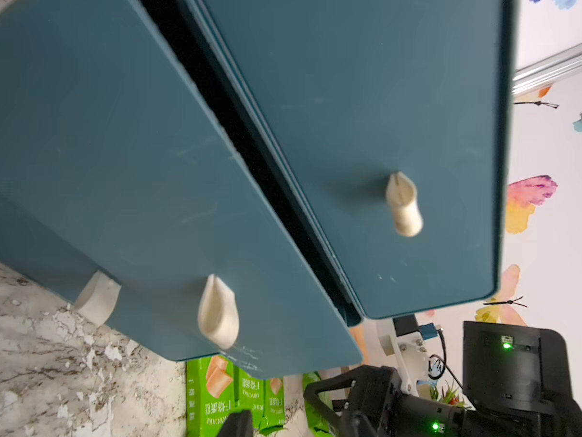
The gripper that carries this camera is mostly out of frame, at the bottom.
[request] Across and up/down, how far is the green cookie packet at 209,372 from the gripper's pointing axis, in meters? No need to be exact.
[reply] Left 0.07 m; down 0.12 m
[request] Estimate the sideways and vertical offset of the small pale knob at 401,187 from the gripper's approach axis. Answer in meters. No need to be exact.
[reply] Right 0.04 m; up 0.05 m
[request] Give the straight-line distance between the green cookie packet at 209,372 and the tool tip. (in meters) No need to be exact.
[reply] 0.19 m
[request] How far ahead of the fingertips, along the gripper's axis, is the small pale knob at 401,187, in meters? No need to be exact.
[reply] 0.04 m
